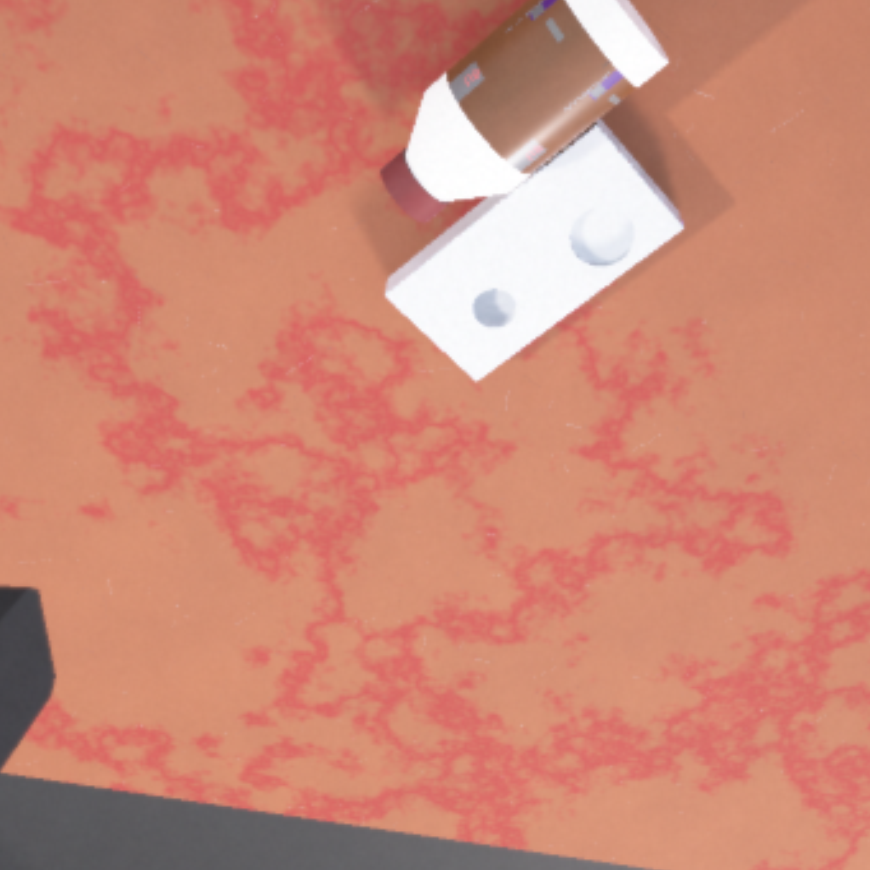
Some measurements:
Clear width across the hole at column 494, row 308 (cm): 2.2 centimetres
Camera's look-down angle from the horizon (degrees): 53°
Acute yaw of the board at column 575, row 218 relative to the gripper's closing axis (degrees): 40°
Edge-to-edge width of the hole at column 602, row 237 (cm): 3.0 centimetres
